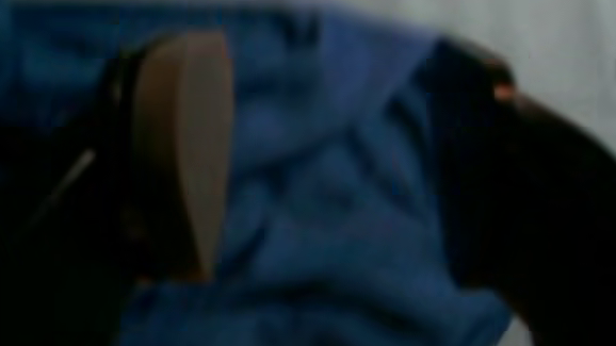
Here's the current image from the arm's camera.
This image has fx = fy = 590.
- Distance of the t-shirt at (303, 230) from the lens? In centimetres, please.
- 27 centimetres
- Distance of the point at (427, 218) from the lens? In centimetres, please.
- 29 centimetres
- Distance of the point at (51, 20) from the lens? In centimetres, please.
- 29 centimetres
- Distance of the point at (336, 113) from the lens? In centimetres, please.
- 28 centimetres
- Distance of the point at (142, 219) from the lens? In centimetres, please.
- 9 centimetres
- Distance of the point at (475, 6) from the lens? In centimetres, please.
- 33 centimetres
